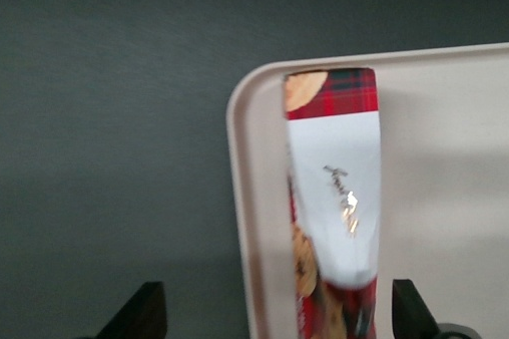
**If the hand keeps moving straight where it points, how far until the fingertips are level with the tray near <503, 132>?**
~9.2 centimeters

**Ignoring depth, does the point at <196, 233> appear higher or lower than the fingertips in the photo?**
higher

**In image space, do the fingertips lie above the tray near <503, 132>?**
no

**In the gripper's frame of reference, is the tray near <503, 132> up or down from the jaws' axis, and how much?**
up: 5.4 centimeters

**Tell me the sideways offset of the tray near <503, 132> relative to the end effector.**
right: 13.9 centimeters

